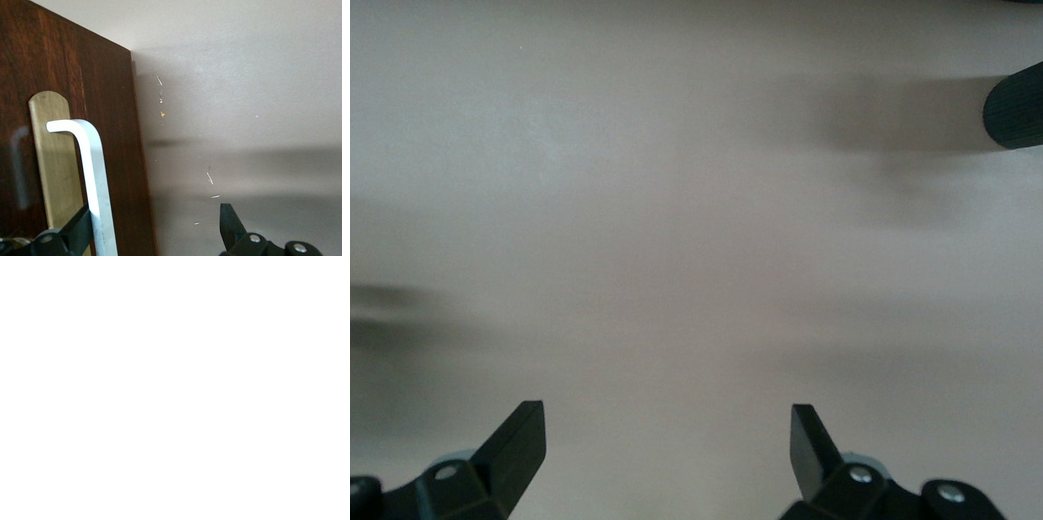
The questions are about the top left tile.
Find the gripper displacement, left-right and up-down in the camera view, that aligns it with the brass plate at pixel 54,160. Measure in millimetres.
Left by 72 mm, up by 43 mm.
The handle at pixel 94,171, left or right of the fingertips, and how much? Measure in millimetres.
Left by 41 mm.
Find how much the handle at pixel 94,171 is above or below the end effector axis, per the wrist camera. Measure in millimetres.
Up by 38 mm.
